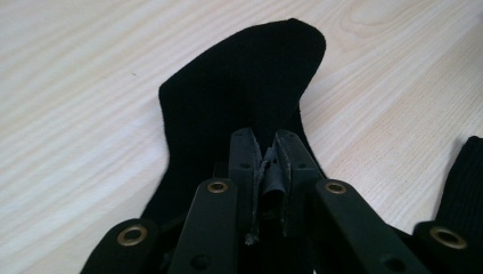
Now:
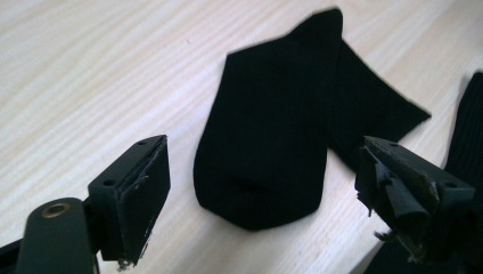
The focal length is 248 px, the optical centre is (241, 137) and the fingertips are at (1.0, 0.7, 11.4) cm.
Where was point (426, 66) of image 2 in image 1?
[415, 123]
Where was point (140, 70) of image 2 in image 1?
[69, 107]
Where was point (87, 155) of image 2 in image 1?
out of view
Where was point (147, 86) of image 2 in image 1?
[74, 128]
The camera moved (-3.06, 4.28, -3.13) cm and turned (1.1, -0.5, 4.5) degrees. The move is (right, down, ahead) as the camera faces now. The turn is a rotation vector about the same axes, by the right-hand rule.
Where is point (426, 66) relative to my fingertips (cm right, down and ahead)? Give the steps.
Same point in image 1: (415, 123)
Lens distortion: small
Corrected for the turn = (415, 123) rotated by (-1.1, 0.5, -4.5) degrees = (417, 114)
Disparity in y = 114 - 66 = 48 px
Pixels from centre = 114 - 137 = -23 px
Depth = (focal length * move down - pixels from centre * move ahead) / disparity = (248 * 4.28 - (-23) * (-3.13)) / 48 = (1061.44 - 71.99) / 48 = 989.45 / 48 = 20.6 cm
Right of the camera = (x - centre x) * depth / focal length = (426 - 241) * 20.6 / 248 = 15.4 cm
Down from the camera = (y - centre y) * depth / focal length = (66 - 137) * 20.6 / 248 = -5.9 cm
Offset = (right, down, depth) - fingertips = (15.4, -5.9, 20.6) - (1.0, 0.7, 11.4) = (14.4, -6.6, 9.2) cm
Between the fingers? no
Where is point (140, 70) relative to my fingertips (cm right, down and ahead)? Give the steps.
Same point in image 1: (69, 107)
Lens distortion: small
Corrected for the turn = (69, 107) rotated by (-1.1, 0.5, -4.5) degrees = (71, 125)
Disparity in x = 71 - 140 = -69 px
Pixels from centre = 71 - 241 = -170 px
Depth = (focal length * move right - pixels from centre * move ahead) / disparity = (248 * (-3.06) - (-170) * (-3.13)) / (-69) = (-758.88 - 532.1) / (-69) = -1290.98 / (-69) = 18.7 cm
Right of the camera = (x - centre x) * depth / focal length = (140 - 241) * 18.7 / 248 = -7.6 cm
Down from the camera = (y - centre y) * depth / focal length = (70 - 137) * 18.7 / 248 = -5.1 cm
Offset = (right, down, depth) - fingertips = (-7.6, -5.1, 18.7) - (1.0, 0.7, 11.4) = (-8.6, -5.8, 7.3) cm
Between the fingers? no
